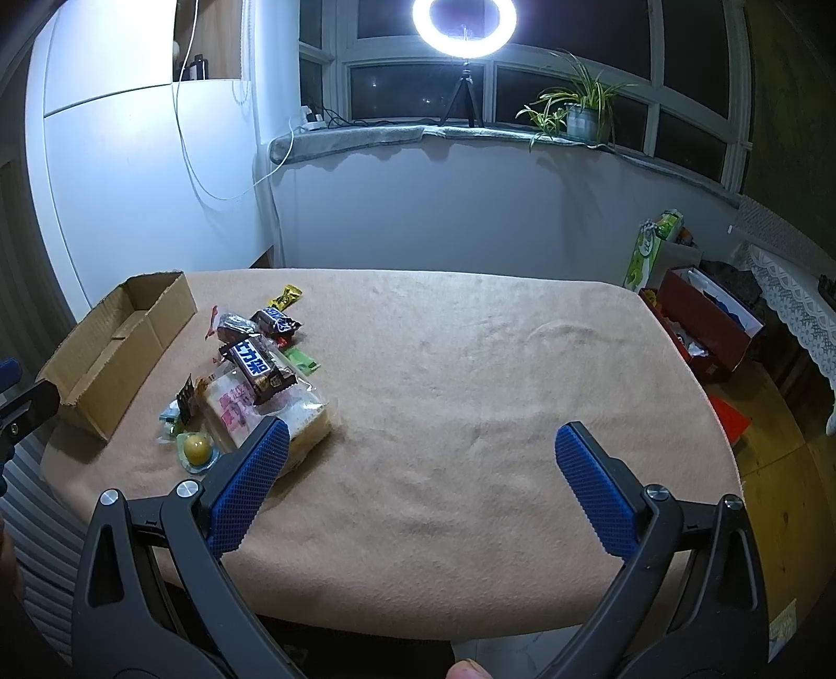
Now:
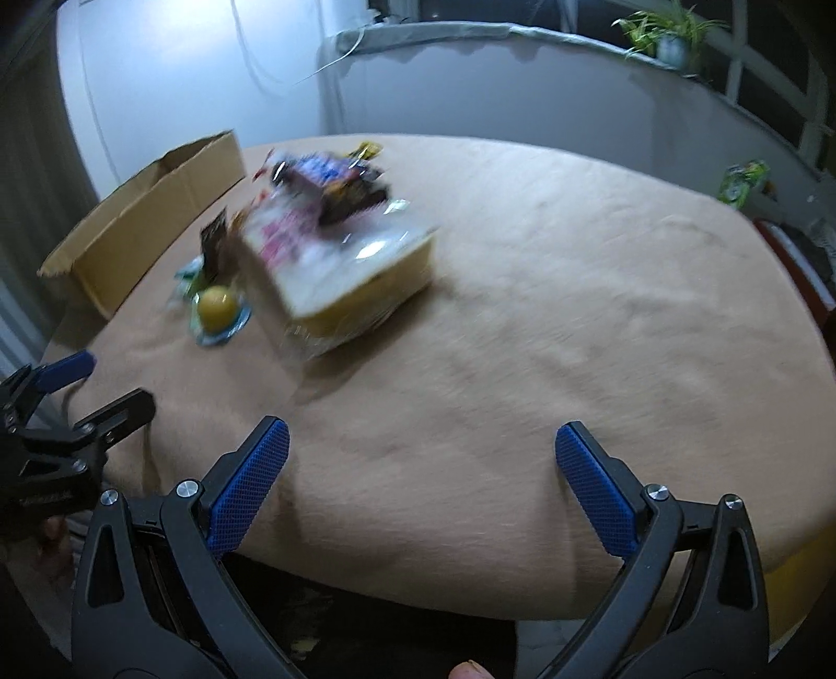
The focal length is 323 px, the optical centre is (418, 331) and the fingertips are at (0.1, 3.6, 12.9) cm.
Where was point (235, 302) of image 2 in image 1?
[208, 446]
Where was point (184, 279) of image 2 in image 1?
[167, 421]
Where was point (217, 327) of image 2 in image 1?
[199, 463]
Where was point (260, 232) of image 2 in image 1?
[218, 400]
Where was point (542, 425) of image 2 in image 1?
[394, 522]
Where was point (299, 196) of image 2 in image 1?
[240, 375]
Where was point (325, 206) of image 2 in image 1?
[257, 392]
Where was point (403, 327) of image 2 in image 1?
[313, 463]
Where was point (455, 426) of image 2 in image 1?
[345, 524]
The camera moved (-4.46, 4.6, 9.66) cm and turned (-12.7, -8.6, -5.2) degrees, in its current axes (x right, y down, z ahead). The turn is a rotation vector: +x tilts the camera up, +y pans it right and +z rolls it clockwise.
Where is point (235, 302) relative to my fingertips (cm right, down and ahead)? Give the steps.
Match in image 1: (208, 446)
Lens distortion: too large to triangulate
Estimated depth: about 16.2 cm
Right of the camera: about -10.4 cm
Down from the camera: about -1.6 cm
From the fingertips = (right, down, depth) - fingertips = (-10.4, -1.6, 16.2) - (0.1, 3.6, 12.9) = (-10.5, -5.2, 3.3) cm
Between the fingers? no
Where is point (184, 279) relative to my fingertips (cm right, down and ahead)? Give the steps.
Match in image 1: (167, 421)
Lens distortion: too large to triangulate
Estimated depth: about 17.8 cm
Right of the camera: about -16.2 cm
Down from the camera: about -3.6 cm
From the fingertips = (right, down, depth) - fingertips = (-16.2, -3.6, 17.8) - (0.1, 3.6, 12.9) = (-16.3, -7.2, 4.9) cm
Between the fingers? no
